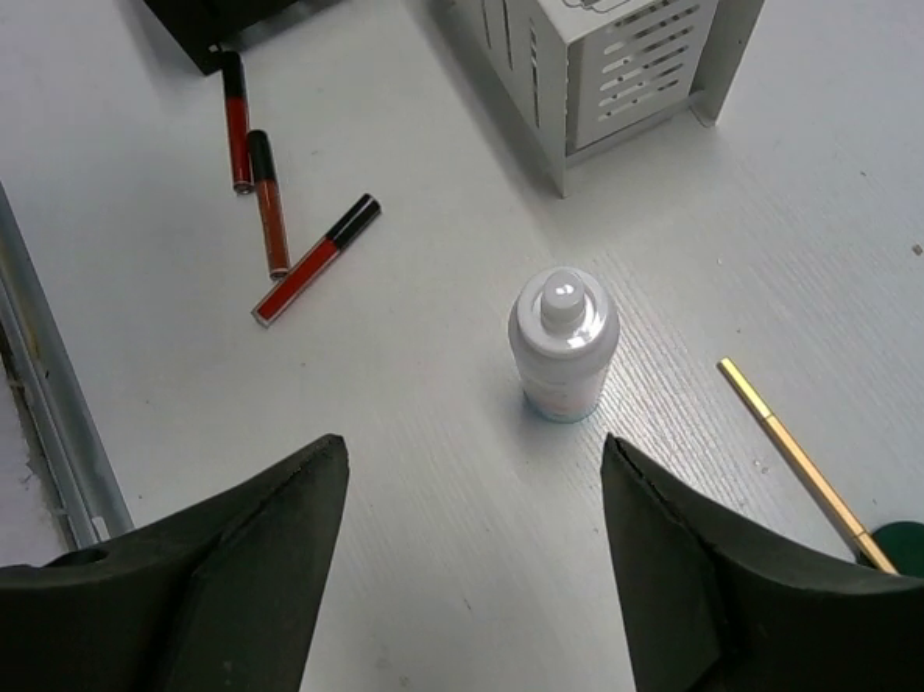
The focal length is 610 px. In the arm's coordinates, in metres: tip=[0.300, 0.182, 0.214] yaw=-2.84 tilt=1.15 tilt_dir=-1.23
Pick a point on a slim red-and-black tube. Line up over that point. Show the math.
Slim red-and-black tube: pixel (234, 78)
Going straight down, the gripper lands at: (517, 503)
Offset right in the image ≈ -0.193 m
Offset up in the image ≈ 0.284 m
Image right, in the arm's axes = (cos(yaw), sin(yaw)) = (cos(-2.84), sin(-2.84)) = (-0.955, -0.297)
Image up, in the arm's axes = (-sin(yaw), cos(yaw)) = (0.297, -0.955)
Move = offset right × image right + offset up × image up = -0.193 × (-0.955, -0.297) + 0.284 × (0.297, -0.955) = (0.269, -0.214) m
New position = tip + move = (0.300, 0.182) + (0.269, -0.214) = (0.569, -0.032) m
Length of the move = √(0.269² + (-0.214)²) = 0.344 m
Lined up already (within 0.02 m)? 0.344 ≥ 0.02, so no
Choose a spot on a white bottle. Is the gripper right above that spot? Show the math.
White bottle: pixel (563, 320)
Going straight down, the gripper lands at: (517, 503)
Offset right in the image ≈ 0.024 m
Offset up in the image ≈ 0.054 m
Image right, in the arm's axes = (cos(yaw), sin(yaw)) = (cos(-2.84), sin(-2.84)) = (-0.955, -0.297)
Image up, in the arm's axes = (-sin(yaw), cos(yaw)) = (0.297, -0.955)
Move = offset right × image right + offset up × image up = 0.024 × (-0.955, -0.297) + 0.054 × (0.297, -0.955) = (-0.007, -0.059) m
New position = tip + move = (0.300, 0.182) + (-0.007, -0.059) = (0.293, 0.123) m
Length of the move = √((-0.007)² + (-0.059)²) = 0.059 m
Lined up (within 0.02 m)? 0.059 ≥ 0.02, so no
